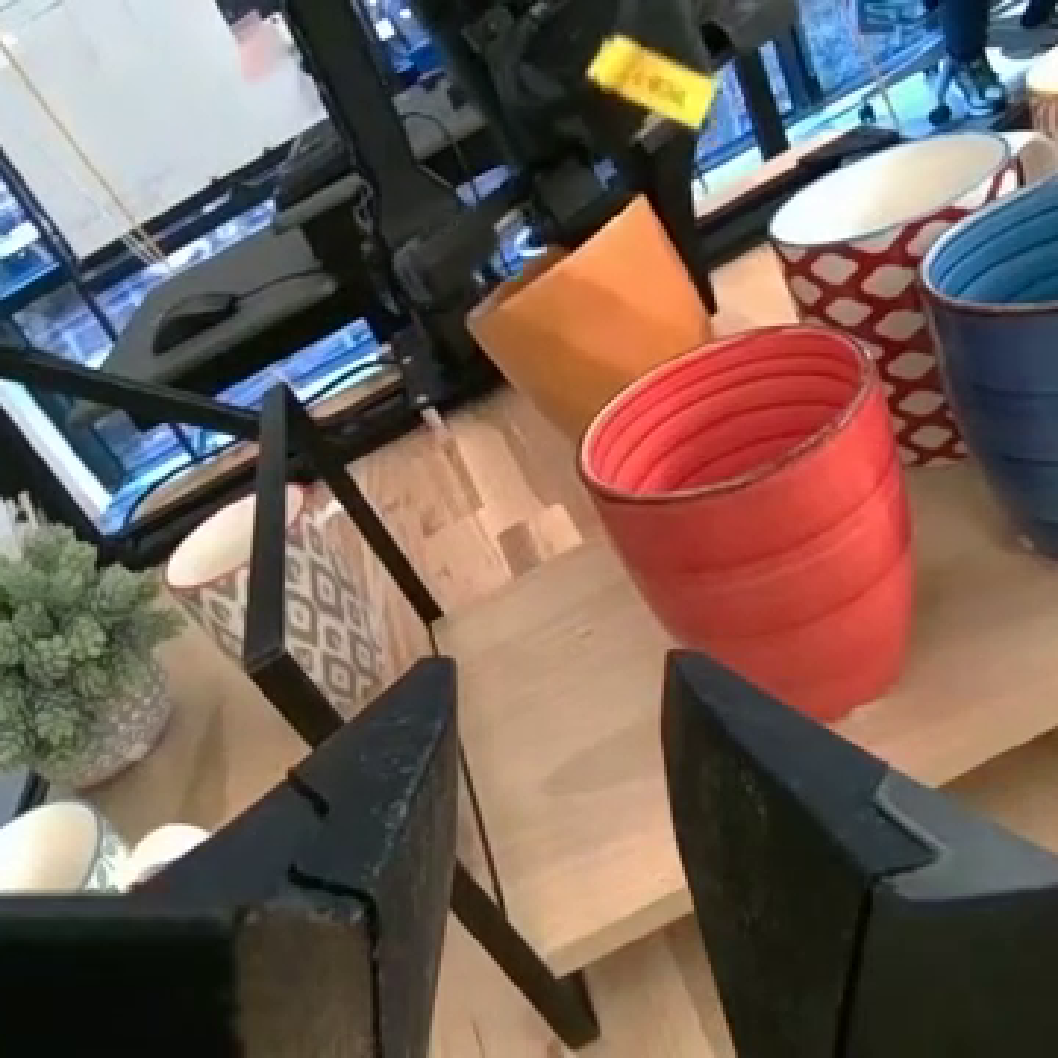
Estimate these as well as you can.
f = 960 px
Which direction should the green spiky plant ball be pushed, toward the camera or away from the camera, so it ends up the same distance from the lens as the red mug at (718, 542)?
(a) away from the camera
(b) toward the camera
b
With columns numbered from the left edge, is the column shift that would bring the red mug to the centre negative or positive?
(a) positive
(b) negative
b
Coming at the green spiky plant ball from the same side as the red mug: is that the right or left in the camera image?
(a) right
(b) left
a
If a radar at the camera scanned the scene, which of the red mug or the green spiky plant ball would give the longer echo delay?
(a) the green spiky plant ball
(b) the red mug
a
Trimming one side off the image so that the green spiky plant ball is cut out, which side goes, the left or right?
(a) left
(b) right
a
